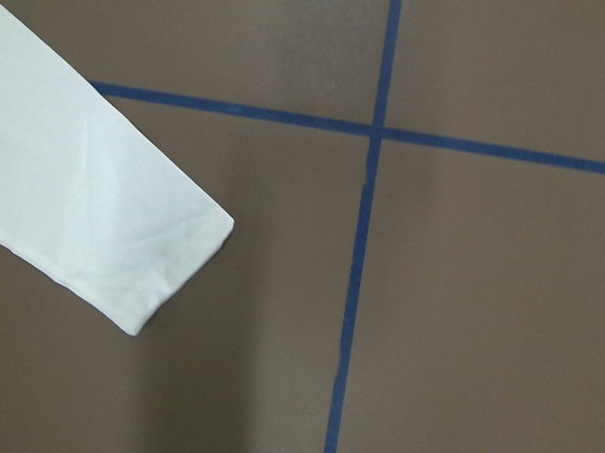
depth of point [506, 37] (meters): 0.373
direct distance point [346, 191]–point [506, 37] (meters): 0.191
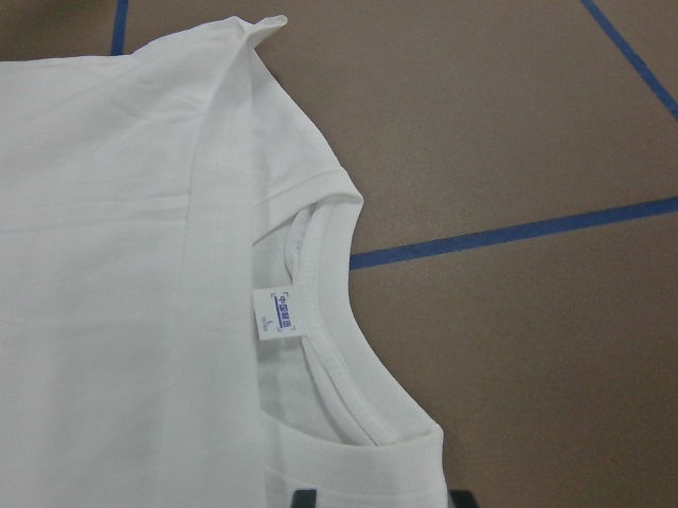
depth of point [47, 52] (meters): 0.407
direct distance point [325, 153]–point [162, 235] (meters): 0.117
